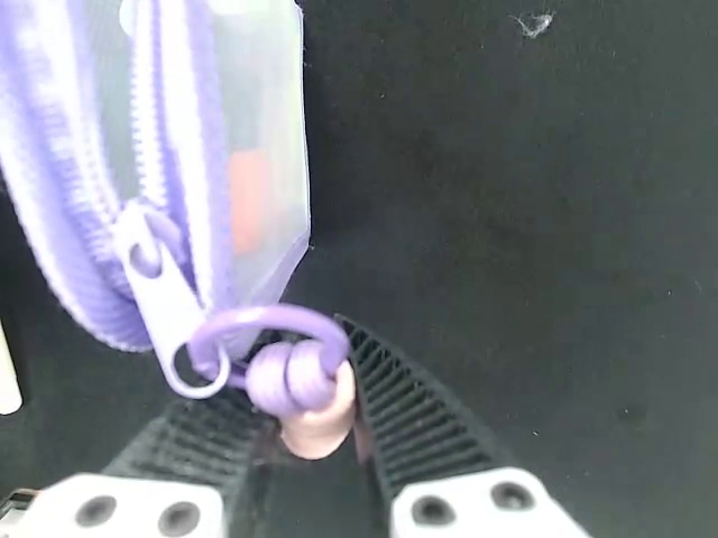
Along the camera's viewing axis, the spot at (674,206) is 12.9 inches out.
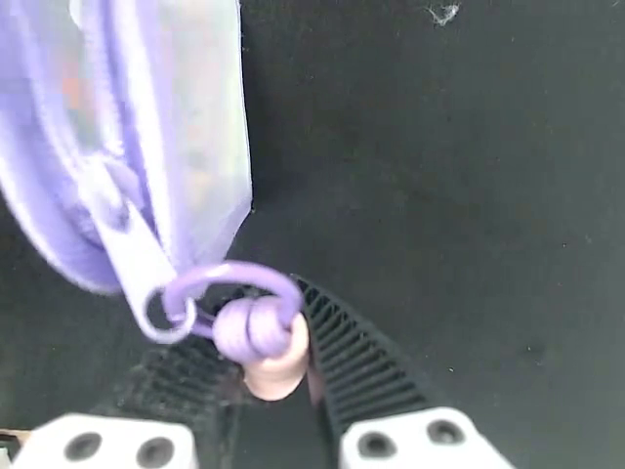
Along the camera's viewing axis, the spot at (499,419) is 13.1 inches out.
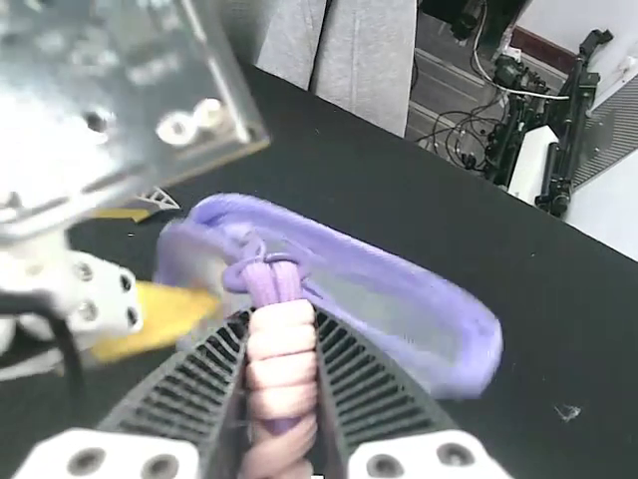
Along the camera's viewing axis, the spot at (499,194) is 17.8 inches out.
